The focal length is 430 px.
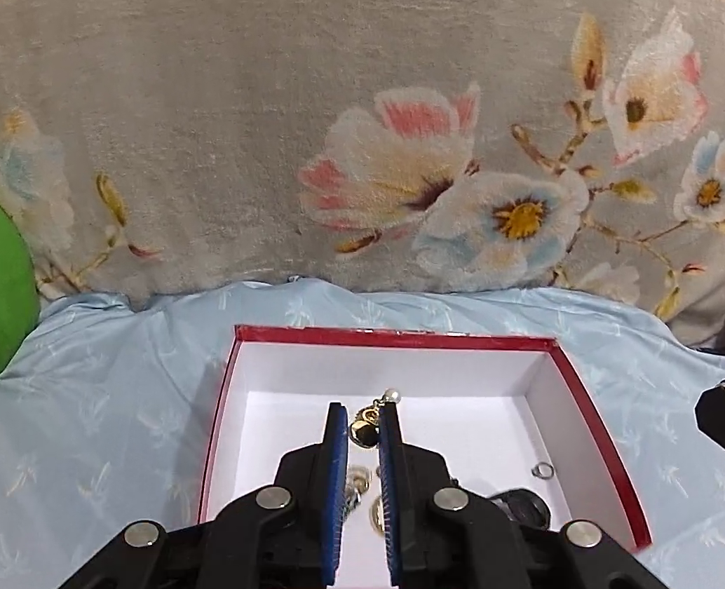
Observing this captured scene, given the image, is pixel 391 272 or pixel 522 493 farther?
pixel 391 272

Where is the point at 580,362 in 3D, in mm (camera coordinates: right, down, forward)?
(277, 86, 495)

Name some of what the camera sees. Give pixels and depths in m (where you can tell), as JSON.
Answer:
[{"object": "red box", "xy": [592, 423], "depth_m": 0.346}, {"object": "grey floral blanket", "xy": [362, 93], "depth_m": 0.368}, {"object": "small silver ring", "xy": [543, 470]}, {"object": "pearl", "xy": [393, 395]}]

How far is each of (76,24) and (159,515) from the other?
456 millimetres

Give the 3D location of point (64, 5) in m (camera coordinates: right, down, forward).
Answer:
(-0.279, -0.272, 0.262)

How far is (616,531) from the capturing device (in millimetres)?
275

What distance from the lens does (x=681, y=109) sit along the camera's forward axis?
0.379 metres

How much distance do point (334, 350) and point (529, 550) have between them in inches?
13.93

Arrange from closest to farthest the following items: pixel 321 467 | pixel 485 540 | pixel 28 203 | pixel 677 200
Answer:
pixel 485 540
pixel 321 467
pixel 28 203
pixel 677 200

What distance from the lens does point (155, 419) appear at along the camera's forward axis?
1.272 ft

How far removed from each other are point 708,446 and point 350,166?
1.933 feet

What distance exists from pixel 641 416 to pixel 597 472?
20.3cm

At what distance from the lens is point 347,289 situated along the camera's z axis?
56.3 cm

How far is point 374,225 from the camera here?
487mm

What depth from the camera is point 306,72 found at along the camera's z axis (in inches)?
13.80

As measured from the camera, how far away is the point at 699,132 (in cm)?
39.8

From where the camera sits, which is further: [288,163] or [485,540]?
[288,163]

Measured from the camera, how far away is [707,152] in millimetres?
414
